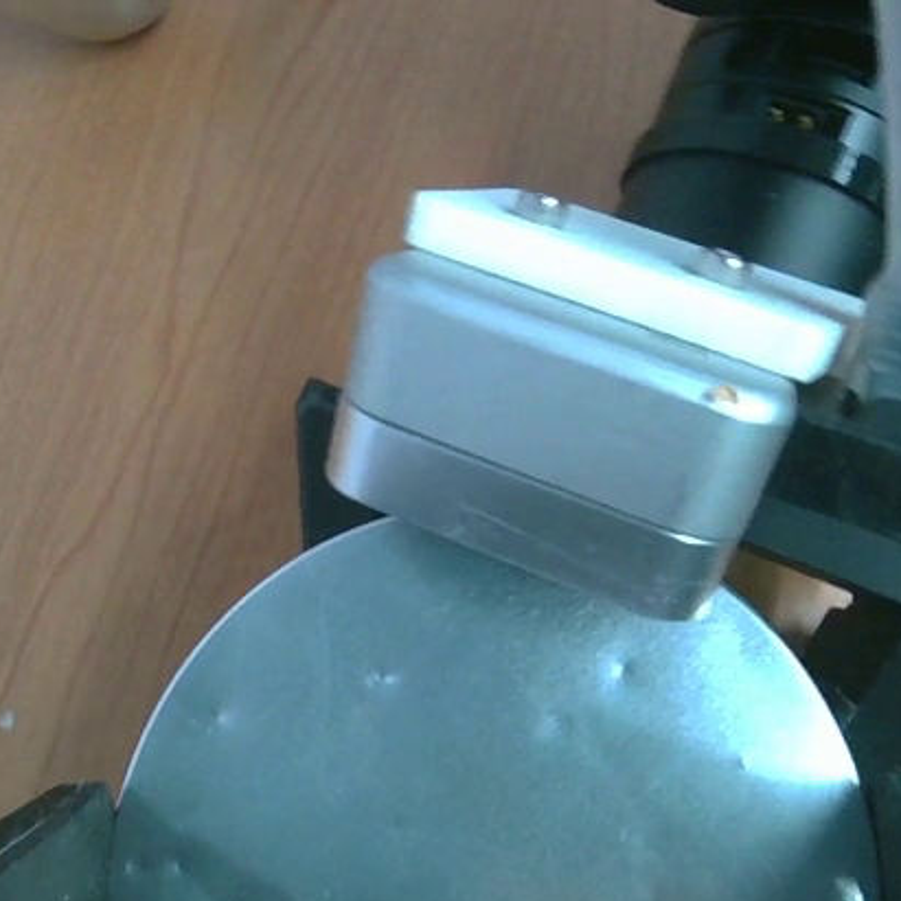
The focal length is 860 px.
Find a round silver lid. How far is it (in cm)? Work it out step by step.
Location: (459, 805)
Edges: (126, 787), (858, 787)
Size in pixels = 858 − 126 = 732 px
Real size ≈ 7.8 cm
Distance from the camera = focal length × real size ÷ size in pixels = 860 × 7.8 ÷ 732 = 9.2 cm
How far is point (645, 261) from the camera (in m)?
0.079
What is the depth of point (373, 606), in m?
0.094
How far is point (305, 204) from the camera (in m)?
0.235
